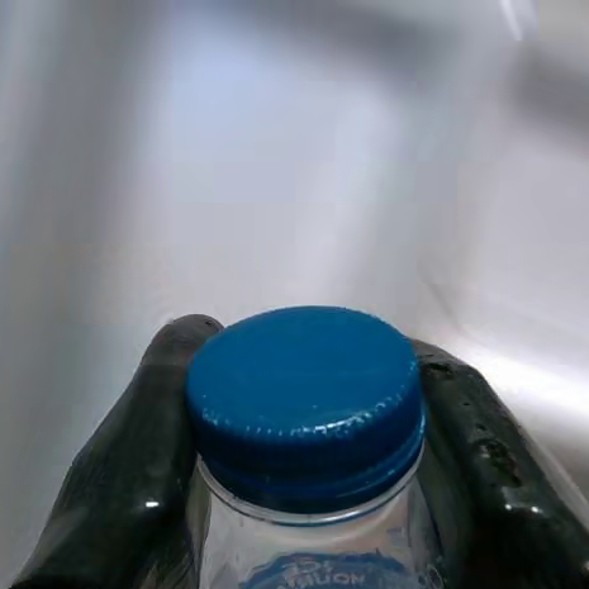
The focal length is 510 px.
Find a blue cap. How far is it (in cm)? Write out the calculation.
Location: (307, 404)
Edge pixels: (194, 427), (420, 393)
Span in the image = sqrt((420 - 194)^2 + (427 - 393)^2) = 229 px
True span ≈ 2.9 cm
Depth = focal length * true span / span in the image = 510 * 2.9 / 229 = 6.5 cm
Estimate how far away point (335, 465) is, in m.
0.060
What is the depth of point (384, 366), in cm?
6.7
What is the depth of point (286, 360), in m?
0.070
